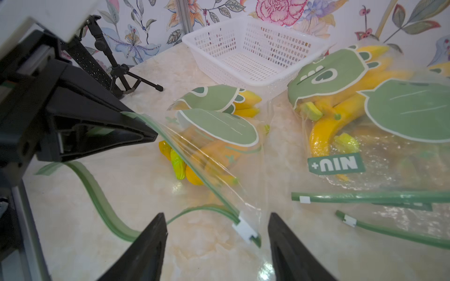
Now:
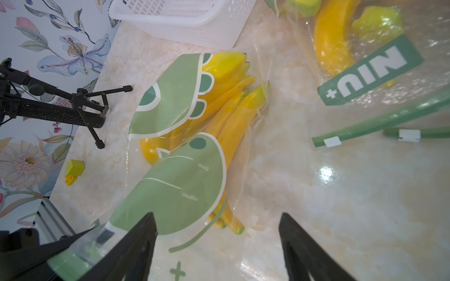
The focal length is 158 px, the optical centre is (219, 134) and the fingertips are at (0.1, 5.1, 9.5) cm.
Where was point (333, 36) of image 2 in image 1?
[323, 137]
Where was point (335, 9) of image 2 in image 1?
[327, 124]
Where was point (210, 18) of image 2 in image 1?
[255, 85]
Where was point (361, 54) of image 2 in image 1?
[335, 154]
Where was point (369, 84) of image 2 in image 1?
[337, 170]
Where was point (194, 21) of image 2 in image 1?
[245, 79]
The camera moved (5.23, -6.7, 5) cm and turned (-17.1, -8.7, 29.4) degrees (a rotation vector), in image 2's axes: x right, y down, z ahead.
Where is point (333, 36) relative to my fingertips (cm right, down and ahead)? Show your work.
Same point in image 1: (323, 137)
Lens distortion: small, but non-square pixels can throw off triangulation
Depth ≈ 17.2 cm
Right of the camera ≈ 12.5 cm
Down from the camera ≈ -10.0 cm
From the fingertips = (right, down, depth) − fingertips = (12.5, -10.0, 17.2) − (0.1, 5.1, 9.5) = (12.4, -15.1, 7.7) cm
Between the fingers? no
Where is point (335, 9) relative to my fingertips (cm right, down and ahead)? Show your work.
Same point in image 1: (327, 124)
Lens distortion: small, but non-square pixels can throw off triangulation
Depth ≈ 16.8 cm
Right of the camera ≈ 12.4 cm
Down from the camera ≈ -12.4 cm
From the fingertips = (right, down, depth) − fingertips = (12.4, -12.4, 16.8) − (0.1, 5.1, 9.5) = (12.3, -17.5, 7.3) cm
Between the fingers? no
